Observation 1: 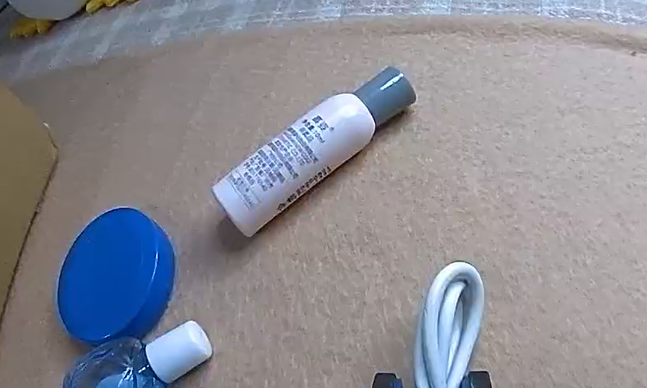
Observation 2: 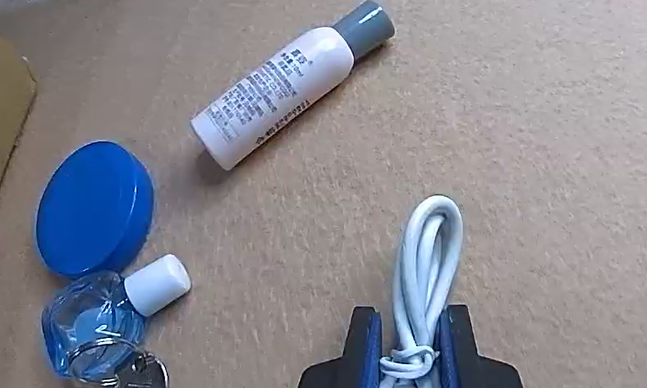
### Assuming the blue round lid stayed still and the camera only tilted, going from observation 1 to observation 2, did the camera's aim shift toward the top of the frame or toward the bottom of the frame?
toward the bottom of the frame

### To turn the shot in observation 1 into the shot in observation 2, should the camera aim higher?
no

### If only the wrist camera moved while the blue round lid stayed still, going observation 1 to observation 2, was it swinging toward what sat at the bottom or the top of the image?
the bottom

